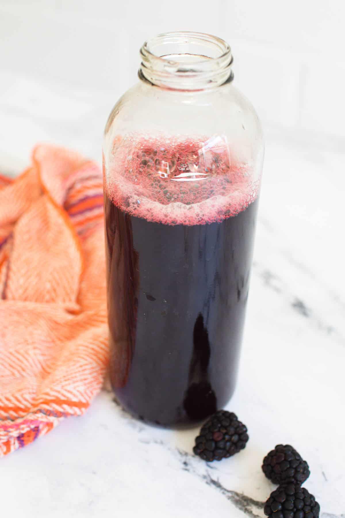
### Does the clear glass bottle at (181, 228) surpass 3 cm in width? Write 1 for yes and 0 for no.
1

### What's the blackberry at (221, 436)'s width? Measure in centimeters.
2.0

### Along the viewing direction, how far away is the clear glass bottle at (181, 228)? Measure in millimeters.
383

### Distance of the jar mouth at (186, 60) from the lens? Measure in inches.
15.5

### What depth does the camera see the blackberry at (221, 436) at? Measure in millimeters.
429

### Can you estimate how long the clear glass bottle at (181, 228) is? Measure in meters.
0.168

